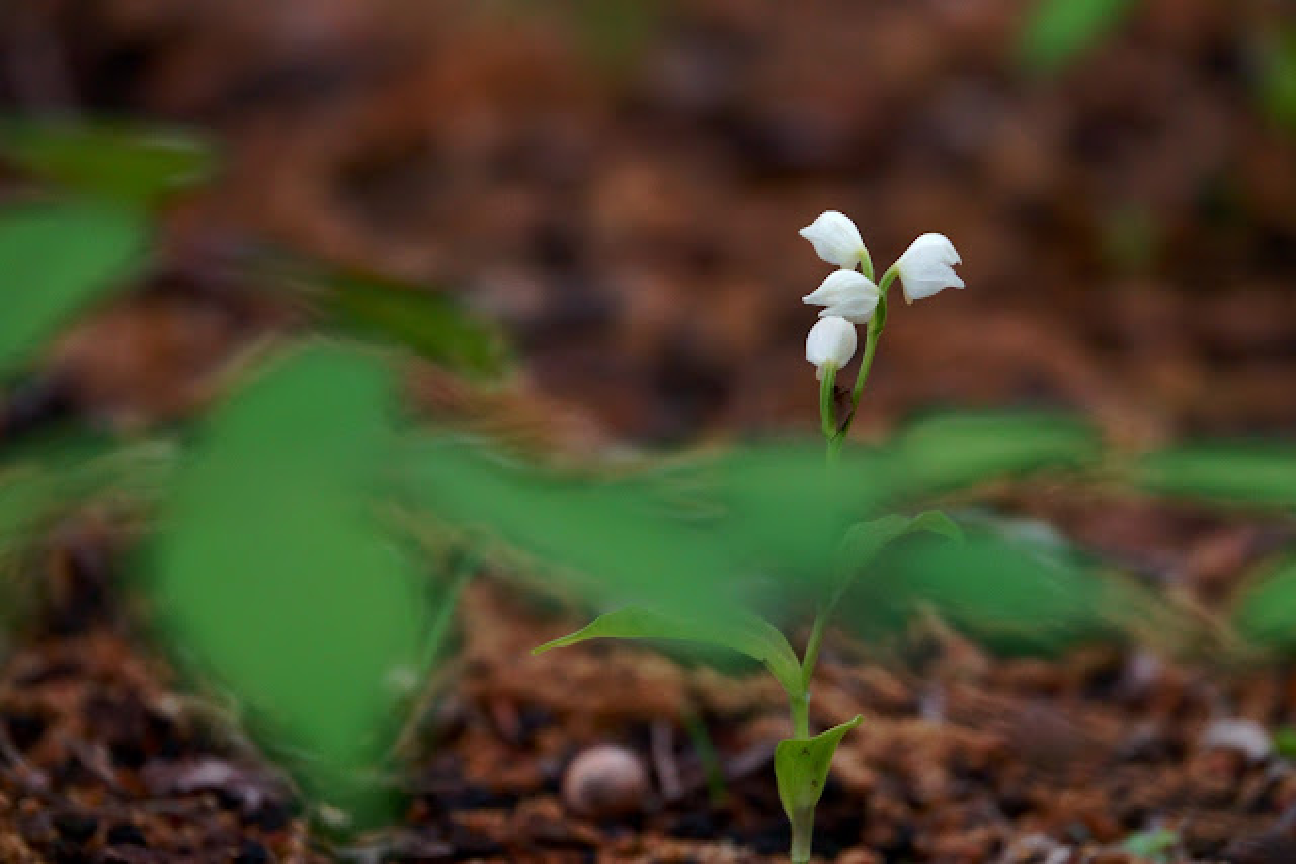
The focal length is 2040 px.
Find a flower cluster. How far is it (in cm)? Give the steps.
Location: (859, 286)
Edges: (806, 338), (944, 235)
Size in pixels = sqrt((944 - 806)**2 + (338 - 235)**2) = 172 px
Actual size ~ 2.2 cm
Depth = focal length * actual size / size in pixels = 2040 * 2.2 / 172 = 26.1 cm
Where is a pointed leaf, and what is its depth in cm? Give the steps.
Location: (298, 565)
Edges: (278, 363), (318, 792)
Size in pixels = sqrt((318 - 278)**2 + (792 - 363)**2) = 431 px
Actual size ~ 4.2 cm
Depth = focal length * actual size / size in pixels = 2040 * 4.2 / 431 = 19.9 cm
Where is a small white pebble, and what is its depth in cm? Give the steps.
Location: (606, 782)
Edges: (563, 788), (646, 778)
Size in pixels = sqrt((646 - 563)**2 + (788 - 778)**2) = 84 px
Actual size ~ 1.3 cm
Depth = focal length * actual size / size in pixels = 2040 * 1.3 / 84 = 31.6 cm
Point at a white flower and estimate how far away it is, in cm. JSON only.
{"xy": [845, 296], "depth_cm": 26.0}
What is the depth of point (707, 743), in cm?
35.1
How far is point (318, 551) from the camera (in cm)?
20.2
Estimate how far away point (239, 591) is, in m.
0.197
